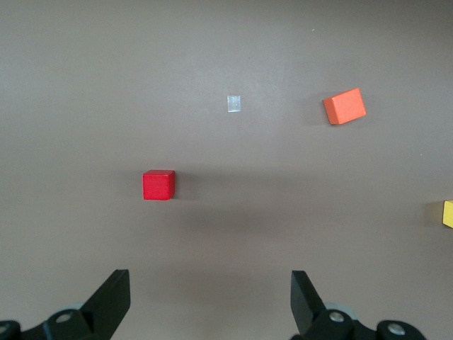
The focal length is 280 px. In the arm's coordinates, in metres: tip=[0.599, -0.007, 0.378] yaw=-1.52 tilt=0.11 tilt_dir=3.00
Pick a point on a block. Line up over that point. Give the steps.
Block: pixel (345, 106)
Going straight down, the gripper lands at: (227, 165)
Gap right in the image ~ 0.205 m
Gap up in the image ~ 0.109 m
Image right, in the arm's axes = (cos(yaw), sin(yaw)) = (cos(-1.52), sin(-1.52)) = (0.051, -0.999)
Image up, in the arm's axes = (-sin(yaw), cos(yaw)) = (0.999, 0.051)
Move = gap right * image right + gap up * image up = 0.205 * (0.051, -0.999) + 0.109 * (0.999, 0.051) = (0.119, -0.199) m
New position = tip + move = (0.599, -0.007) + (0.119, -0.199) = (0.718, -0.206) m
Distance to move = sqrt(0.119**2 + (-0.199)**2) = 0.232 m
Lined up to begin with (within 0.02 m)? 0.232 >= 0.02, so no
